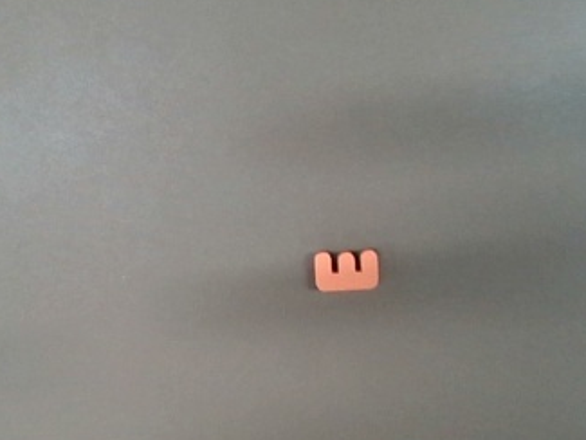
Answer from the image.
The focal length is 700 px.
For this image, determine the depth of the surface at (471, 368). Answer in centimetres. 38.1 centimetres
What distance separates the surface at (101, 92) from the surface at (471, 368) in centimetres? 24.1 centimetres
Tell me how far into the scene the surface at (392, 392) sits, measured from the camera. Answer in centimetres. 38.0 centimetres
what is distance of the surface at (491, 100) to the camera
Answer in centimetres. 36.3 centimetres
